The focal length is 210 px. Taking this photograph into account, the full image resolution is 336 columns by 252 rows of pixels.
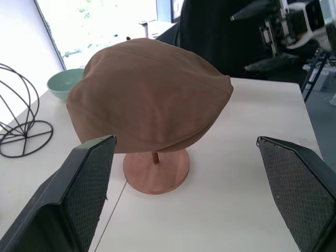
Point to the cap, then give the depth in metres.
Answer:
[149, 94], 0.243 metres

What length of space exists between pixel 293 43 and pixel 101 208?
0.335 m

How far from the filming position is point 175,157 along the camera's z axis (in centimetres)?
43.4

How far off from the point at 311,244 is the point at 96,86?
23.5 centimetres

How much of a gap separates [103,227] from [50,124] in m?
0.333

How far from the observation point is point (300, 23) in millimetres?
279

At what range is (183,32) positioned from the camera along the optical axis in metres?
0.835

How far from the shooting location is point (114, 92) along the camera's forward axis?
244 mm

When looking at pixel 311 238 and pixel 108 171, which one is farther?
pixel 108 171

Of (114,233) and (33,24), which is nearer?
(114,233)

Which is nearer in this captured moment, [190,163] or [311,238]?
[311,238]

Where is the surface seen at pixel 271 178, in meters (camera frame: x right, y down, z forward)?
(0.046, 0.023, 0.091)

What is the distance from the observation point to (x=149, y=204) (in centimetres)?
37.1

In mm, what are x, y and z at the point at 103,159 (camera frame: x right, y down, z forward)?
(-26, 13, 83)

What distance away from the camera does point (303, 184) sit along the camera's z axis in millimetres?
70

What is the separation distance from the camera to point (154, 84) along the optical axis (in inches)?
9.67

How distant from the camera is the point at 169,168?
1.360 ft

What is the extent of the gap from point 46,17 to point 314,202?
1354 mm
